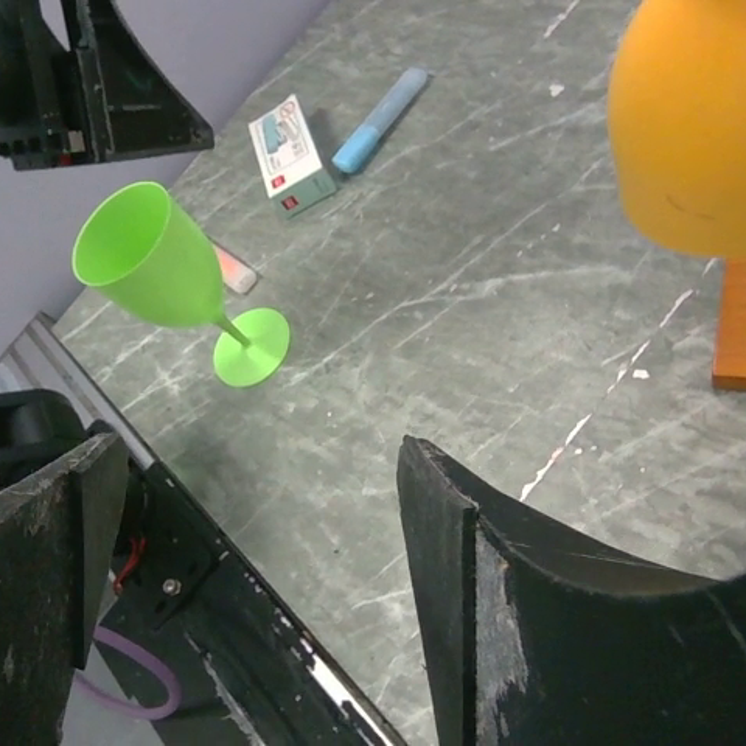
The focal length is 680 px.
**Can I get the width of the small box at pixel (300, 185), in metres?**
I'd estimate 0.052 metres.

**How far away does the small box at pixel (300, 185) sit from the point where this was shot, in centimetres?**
Approximately 59.0 centimetres.

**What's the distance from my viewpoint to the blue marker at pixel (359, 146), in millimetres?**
The blue marker at pixel (359, 146) sits about 593 millimetres away.

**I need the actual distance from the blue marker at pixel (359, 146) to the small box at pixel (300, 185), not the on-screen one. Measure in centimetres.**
6.3 centimetres

